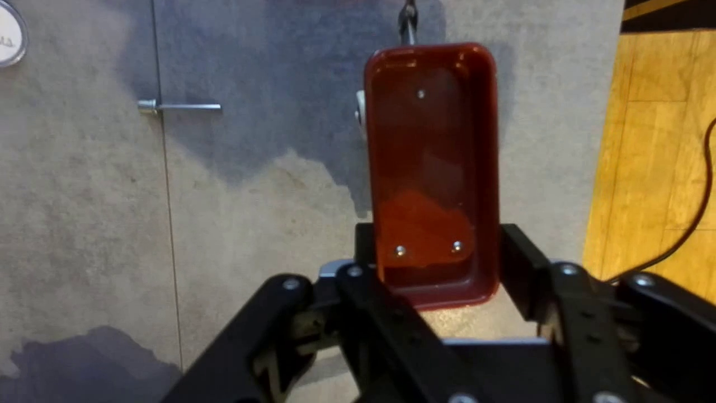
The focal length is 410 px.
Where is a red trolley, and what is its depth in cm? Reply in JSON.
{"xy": [433, 168], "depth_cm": 16.3}
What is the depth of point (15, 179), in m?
0.212
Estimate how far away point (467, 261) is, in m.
0.173
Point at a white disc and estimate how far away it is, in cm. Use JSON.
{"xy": [9, 34], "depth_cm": 19.3}
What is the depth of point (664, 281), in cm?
11.5
